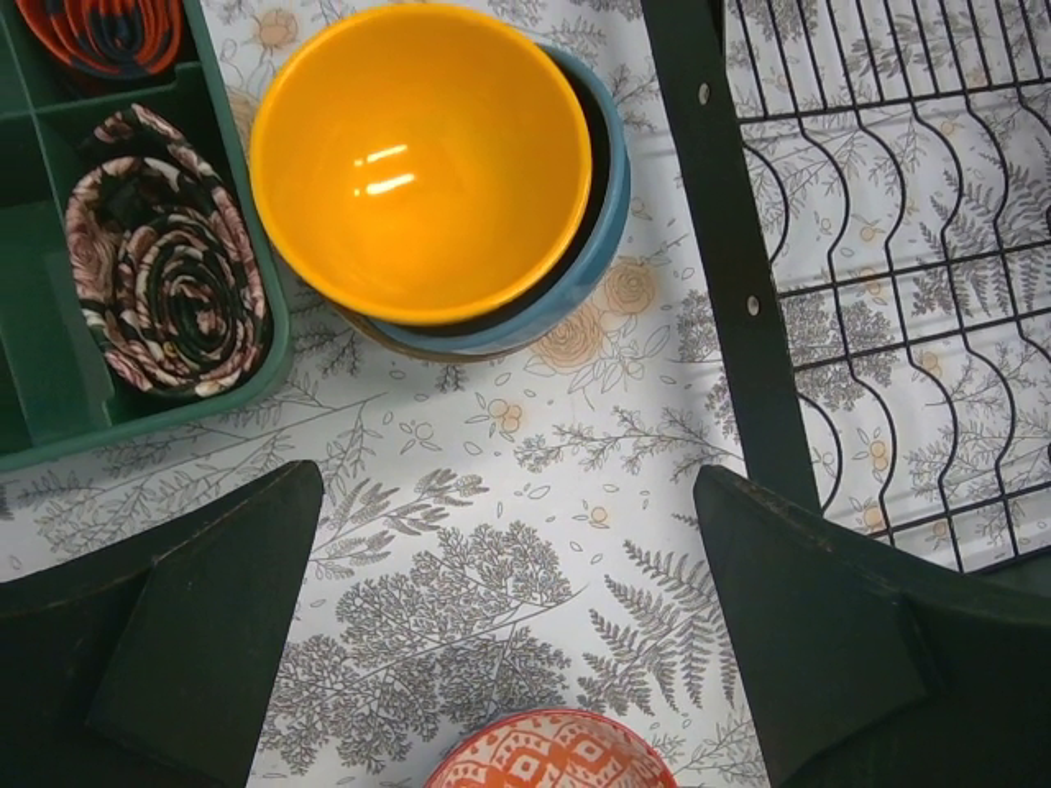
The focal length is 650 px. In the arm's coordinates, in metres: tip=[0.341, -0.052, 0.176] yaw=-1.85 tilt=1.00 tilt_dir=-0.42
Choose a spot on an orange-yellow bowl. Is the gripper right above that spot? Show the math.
Orange-yellow bowl: at (421, 151)
Going straight down, the gripper lands at: (439, 474)
Offset right in the image ≈ -0.016 m
Offset up in the image ≈ 0.118 m
Image right, in the arm's axes = (cos(yaw), sin(yaw)) = (cos(-1.85), sin(-1.85)) = (-0.276, -0.961)
Image up, in the arm's axes = (-sin(yaw), cos(yaw)) = (0.961, -0.276)
Move = offset right · image right + offset up · image up = -0.016 · (-0.276, -0.961) + 0.118 · (0.961, -0.276) = (0.118, -0.017) m
New position = tip + move = (0.341, -0.052) + (0.118, -0.017) = (0.459, -0.069) m
Distance to move = √(0.118² + (-0.017)²) = 0.119 m
Lined up (within 0.02 m)? 0.119 ≥ 0.02, so no
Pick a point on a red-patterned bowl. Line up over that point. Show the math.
Red-patterned bowl: at (564, 747)
Going straight down, the gripper lands at: (439, 474)
Offset right in the image ≈ 0.058 m
Offset up in the image ≈ -0.124 m
Image right, in the arm's axes = (cos(yaw), sin(yaw)) = (cos(-1.85), sin(-1.85)) = (-0.276, -0.961)
Image up, in the arm's axes = (-sin(yaw), cos(yaw)) = (0.961, -0.276)
Move = offset right · image right + offset up · image up = 0.058 · (-0.276, -0.961) + (-0.124) · (0.961, -0.276) = (-0.135, -0.022) m
New position = tip + move = (0.341, -0.052) + (-0.135, -0.022) = (0.206, -0.074) m
Distance to move = √((-0.135)² + (-0.022)²) = 0.137 m
Lined up to begin with (within 0.02 m)? 0.137 ≥ 0.02, so no
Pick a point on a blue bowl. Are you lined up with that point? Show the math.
Blue bowl: at (531, 316)
Going straight down, the gripper lands at: (439, 474)
Offset right in the image ≈ 0.018 m
Offset up in the image ≈ 0.052 m
Image right, in the arm's axes = (cos(yaw), sin(yaw)) = (cos(-1.85), sin(-1.85)) = (-0.276, -0.961)
Image up, in the arm's axes = (-sin(yaw), cos(yaw)) = (0.961, -0.276)
Move = offset right · image right + offset up · image up = 0.018 · (-0.276, -0.961) + 0.052 · (0.961, -0.276) = (0.045, -0.032) m
New position = tip + move = (0.341, -0.052) + (0.045, -0.032) = (0.386, -0.084) m
Distance to move = √(0.045² + (-0.032)²) = 0.055 m
Lined up (within 0.02 m)? 0.055 ≥ 0.02, so no
